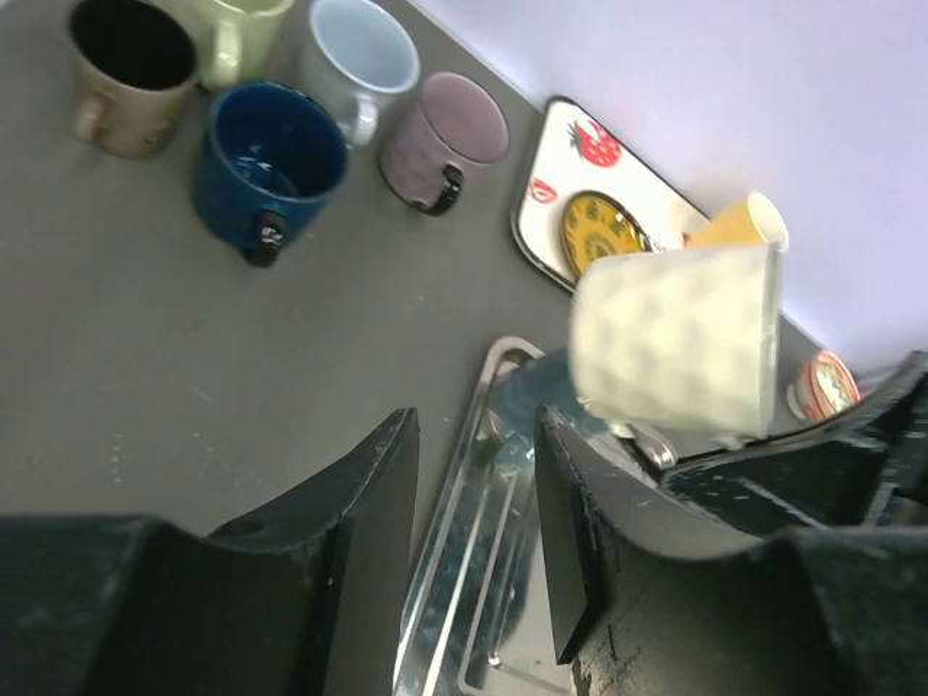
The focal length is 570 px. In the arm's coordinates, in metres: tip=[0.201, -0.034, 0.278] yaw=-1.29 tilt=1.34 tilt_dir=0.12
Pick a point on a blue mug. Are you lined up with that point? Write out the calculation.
Blue mug: at (276, 152)
Where the gripper would land if lowered vertically: (234, 524)
Offset right in the picture ≈ -0.023 m, ignoring height (the point only appears right of the landing spot because of the viewpoint)
Offset up in the picture ≈ 0.259 m
Picture right, in the arm's axes = (cos(yaw), sin(yaw)) = (cos(-1.29), sin(-1.29)) = (0.277, -0.961)
Picture up, in the arm's axes = (-sin(yaw), cos(yaw)) = (0.961, 0.277)
Move = offset right × picture right + offset up × picture up = -0.023 × (0.277, -0.961) + 0.259 × (0.961, 0.277) = (0.243, 0.094) m
Goal = tip + move = (0.201, -0.034) + (0.243, 0.094) = (0.444, 0.060) m
Distance to move = √(0.243² + 0.094²) = 0.261 m
Lined up (within 0.02 m)? 0.261 ≥ 0.02, so no
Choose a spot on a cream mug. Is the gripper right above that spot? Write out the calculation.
Cream mug: at (234, 32)
Where the gripper would land if lowered vertically: (234, 524)
Offset right in the picture ≈ -0.071 m
Offset up in the picture ≈ 0.303 m
Picture right, in the arm's axes = (cos(yaw), sin(yaw)) = (cos(-1.29), sin(-1.29)) = (0.277, -0.961)
Picture up, in the arm's axes = (-sin(yaw), cos(yaw)) = (0.961, 0.277)
Move = offset right × picture right + offset up × picture up = -0.071 × (0.277, -0.961) + 0.303 × (0.961, 0.277) = (0.272, 0.152) m
Goal = tip + move = (0.201, -0.034) + (0.272, 0.152) = (0.473, 0.118) m
Distance to move = √(0.272² + 0.152²) = 0.312 m
Lined up (within 0.02 m)? 0.312 ≥ 0.02, so no
